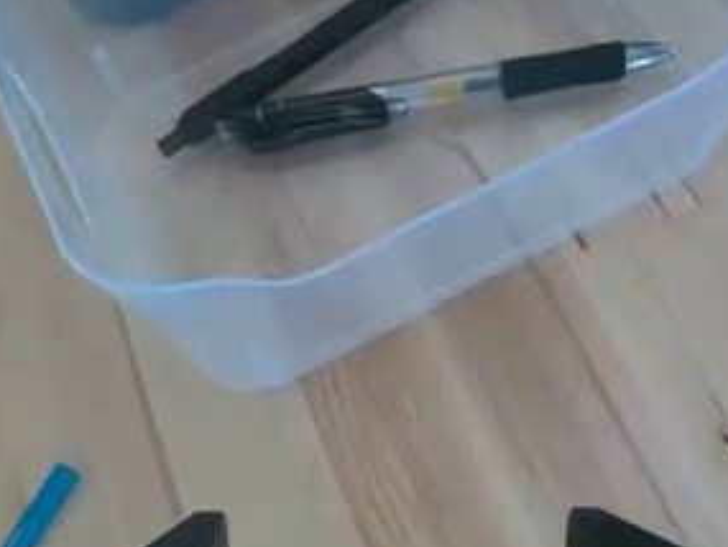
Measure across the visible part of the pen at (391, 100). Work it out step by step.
Physical size ≈ 14.1 cm
Opposite edges: (226, 134), (669, 44)
Size in the image = √((669 − 226)² + (134 − 44)²) = 452 px
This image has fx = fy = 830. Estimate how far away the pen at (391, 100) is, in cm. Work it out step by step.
Distance = focal length × physical size / size in the image = 830 × 14.1 / 452 = 25.9 cm
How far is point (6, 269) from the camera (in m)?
0.271
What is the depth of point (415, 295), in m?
0.233
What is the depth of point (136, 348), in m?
0.254
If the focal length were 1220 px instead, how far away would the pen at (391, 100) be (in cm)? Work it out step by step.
Distance = focal length × physical size / size in the image = 1220 × 14.1 / 452 = 38.1 cm
